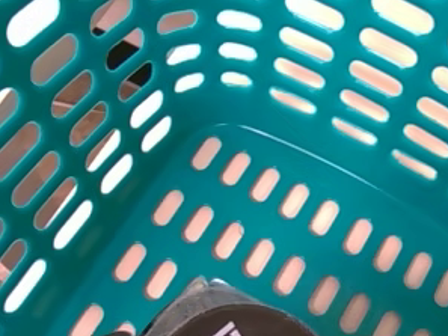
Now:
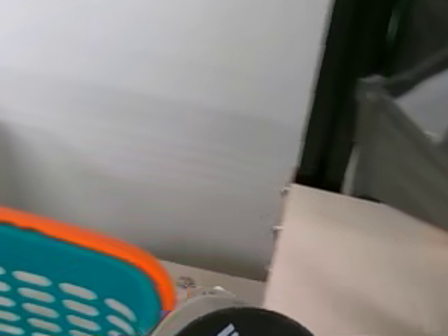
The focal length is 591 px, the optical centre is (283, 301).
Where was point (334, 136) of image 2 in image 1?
out of view
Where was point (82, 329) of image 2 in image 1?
out of view
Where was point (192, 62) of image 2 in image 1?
out of view
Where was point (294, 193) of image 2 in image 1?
out of view
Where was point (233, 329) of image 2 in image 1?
moved
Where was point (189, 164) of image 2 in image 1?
out of view
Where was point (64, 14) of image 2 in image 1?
out of view
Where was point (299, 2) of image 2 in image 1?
out of view
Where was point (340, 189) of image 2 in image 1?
out of view
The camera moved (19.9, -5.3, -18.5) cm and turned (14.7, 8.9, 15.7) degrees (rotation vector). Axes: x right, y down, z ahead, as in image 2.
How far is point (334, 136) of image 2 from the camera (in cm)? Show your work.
Match in image 1: out of view, so can't triangulate
Estimated depth ≈ 43.6 cm
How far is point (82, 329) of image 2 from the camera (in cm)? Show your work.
Match in image 1: out of view, so can't triangulate
Estimated depth ≈ 44.1 cm
